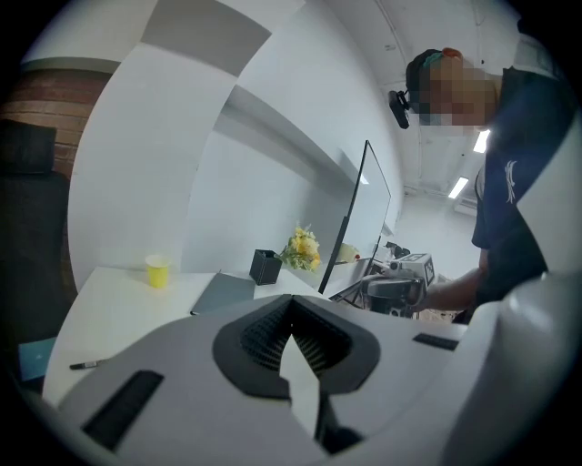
What's the 3D distance the surface at (243, 160) to the surface at (245, 189), in cm?
Answer: Straight line: 14 cm.
What's the 3D distance the surface at (213, 218) to the surface at (323, 226), in cm?
Answer: Best guess: 90 cm.
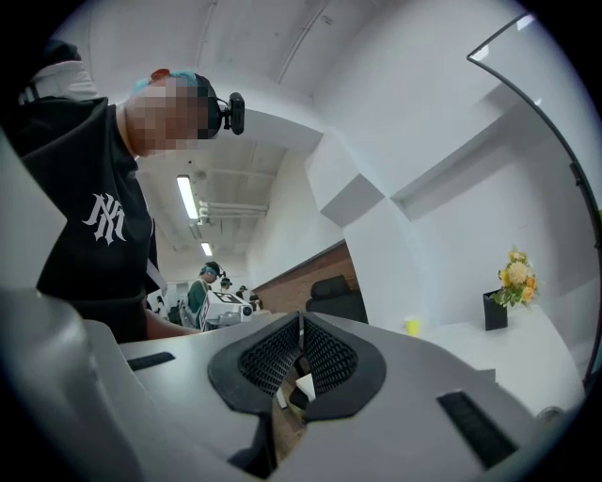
What's the 3D distance the surface at (260, 168) to the surface at (238, 224), in cm?
Answer: Straight line: 187 cm.
What's the 3D distance the surface at (234, 355) to the surface at (277, 270), in cm?
Answer: Best guess: 240 cm.
